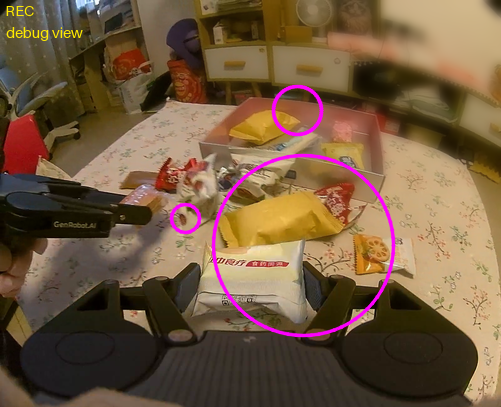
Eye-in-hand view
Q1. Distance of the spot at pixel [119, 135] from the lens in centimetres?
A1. Maybe 131.8 cm.

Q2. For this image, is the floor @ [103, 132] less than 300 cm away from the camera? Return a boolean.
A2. true

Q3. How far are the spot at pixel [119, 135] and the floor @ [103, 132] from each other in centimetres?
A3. I get 28.6 cm.

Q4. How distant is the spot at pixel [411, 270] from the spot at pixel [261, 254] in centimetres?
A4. 16.4 cm or so.

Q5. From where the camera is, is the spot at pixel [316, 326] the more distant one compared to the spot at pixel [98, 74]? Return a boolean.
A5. false

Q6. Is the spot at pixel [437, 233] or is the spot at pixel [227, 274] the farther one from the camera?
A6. Farther: the spot at pixel [437, 233]

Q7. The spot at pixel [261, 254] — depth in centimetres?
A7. Estimated at 14.8 cm.

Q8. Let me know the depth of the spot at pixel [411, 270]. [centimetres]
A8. The depth is 18.7 cm.

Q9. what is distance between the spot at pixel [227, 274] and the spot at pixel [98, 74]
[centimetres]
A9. The distance is about 249.8 cm.

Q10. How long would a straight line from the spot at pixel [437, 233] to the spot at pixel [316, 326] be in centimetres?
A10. ~27.3 cm

